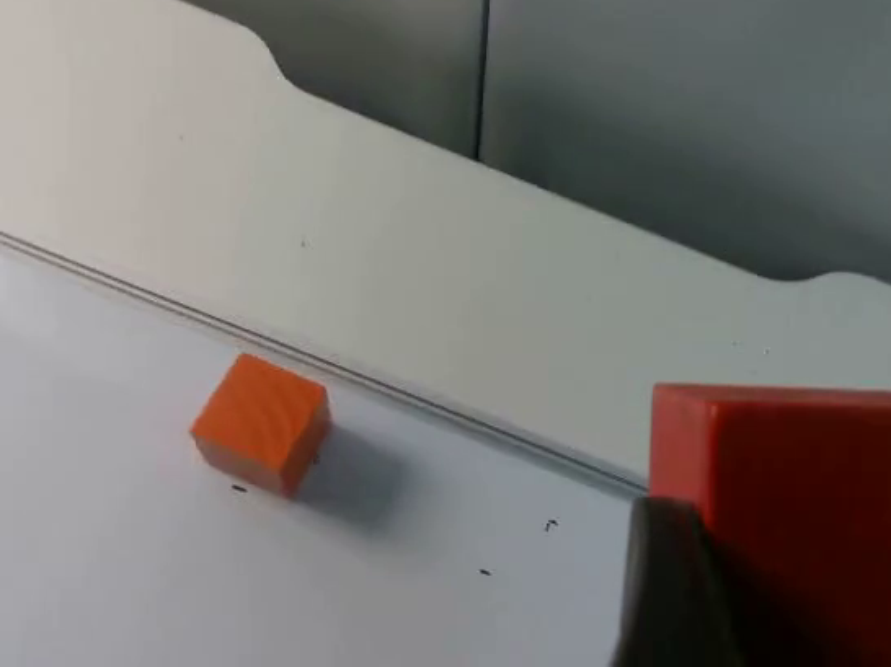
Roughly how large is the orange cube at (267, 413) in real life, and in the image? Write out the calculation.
Physical size ≈ 6.3 cm
Edge pixels: (236, 475), (289, 370)
Size in pixels = √((289 − 236)² + (475 − 370)²) = 118 px
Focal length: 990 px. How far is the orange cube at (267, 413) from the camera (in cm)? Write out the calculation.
Distance = focal length × physical size ÷ size in pixels = 990 × 6.3 ÷ 118 = 52.9 cm
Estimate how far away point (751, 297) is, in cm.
62.5
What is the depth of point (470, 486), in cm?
54.9
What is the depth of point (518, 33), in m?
0.613
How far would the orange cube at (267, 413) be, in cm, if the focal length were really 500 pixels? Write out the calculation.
Distance = focal length × physical size ÷ size in pixels = 500 × 6.3 ÷ 118 = 26.7 cm
